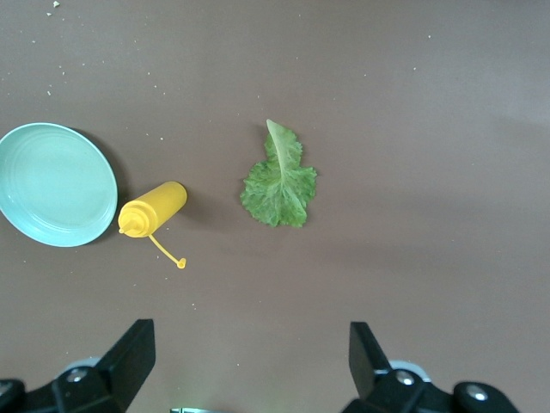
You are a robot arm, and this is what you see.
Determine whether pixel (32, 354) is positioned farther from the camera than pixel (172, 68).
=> yes
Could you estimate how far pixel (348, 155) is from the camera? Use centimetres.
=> 52.1 centimetres
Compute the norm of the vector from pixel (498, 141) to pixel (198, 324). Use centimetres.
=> 59.2 centimetres
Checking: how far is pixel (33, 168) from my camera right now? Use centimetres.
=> 52.8 centimetres
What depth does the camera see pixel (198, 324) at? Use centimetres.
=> 61.3 centimetres
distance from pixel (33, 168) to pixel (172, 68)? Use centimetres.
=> 27.8 centimetres
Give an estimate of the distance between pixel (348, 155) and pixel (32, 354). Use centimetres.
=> 69.8 centimetres
